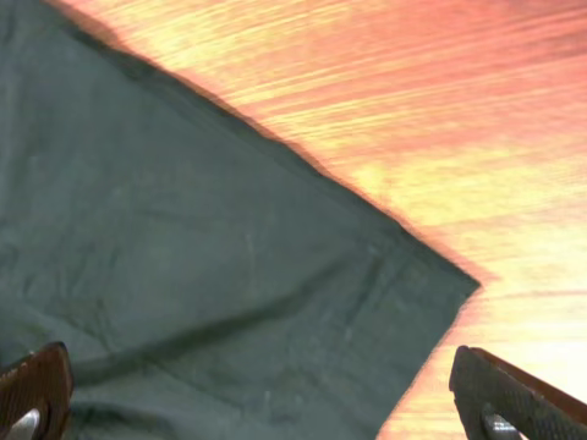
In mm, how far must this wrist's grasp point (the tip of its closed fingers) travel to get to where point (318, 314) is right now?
190

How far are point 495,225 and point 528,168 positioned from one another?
1.62 inches

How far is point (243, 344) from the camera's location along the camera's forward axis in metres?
0.291

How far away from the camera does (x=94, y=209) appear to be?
317 millimetres

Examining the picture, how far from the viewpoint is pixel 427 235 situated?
26.8 centimetres

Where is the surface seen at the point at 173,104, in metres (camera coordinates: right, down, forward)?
(-0.095, -0.091, 0.305)

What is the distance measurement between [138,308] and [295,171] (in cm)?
16.4

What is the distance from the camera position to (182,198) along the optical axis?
0.303 m

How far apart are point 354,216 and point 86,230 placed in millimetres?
218

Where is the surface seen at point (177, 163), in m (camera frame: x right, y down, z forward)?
(-0.090, -0.044, 0.304)

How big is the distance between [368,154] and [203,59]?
146 mm

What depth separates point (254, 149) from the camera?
29.2 centimetres

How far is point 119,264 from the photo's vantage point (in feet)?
1.024

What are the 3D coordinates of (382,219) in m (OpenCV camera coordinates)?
(0.060, 0.000, 0.274)

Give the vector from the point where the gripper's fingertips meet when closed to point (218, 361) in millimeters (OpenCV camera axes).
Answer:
(-51, 72, 200)

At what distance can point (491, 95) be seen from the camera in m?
0.262

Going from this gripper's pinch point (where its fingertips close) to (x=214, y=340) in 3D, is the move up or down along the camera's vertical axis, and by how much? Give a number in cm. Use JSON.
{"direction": "down", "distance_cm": 5.6}

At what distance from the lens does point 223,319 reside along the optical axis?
29.5cm

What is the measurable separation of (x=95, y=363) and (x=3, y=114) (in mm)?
236

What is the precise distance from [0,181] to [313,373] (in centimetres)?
31.6

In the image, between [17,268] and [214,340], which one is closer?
[214,340]

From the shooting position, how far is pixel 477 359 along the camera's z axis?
0.288ft

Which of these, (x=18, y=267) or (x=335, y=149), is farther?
(x=18, y=267)

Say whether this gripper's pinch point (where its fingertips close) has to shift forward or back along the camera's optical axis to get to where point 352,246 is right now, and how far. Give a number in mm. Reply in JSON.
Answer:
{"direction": "forward", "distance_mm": 183}

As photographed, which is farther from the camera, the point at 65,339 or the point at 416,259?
the point at 65,339
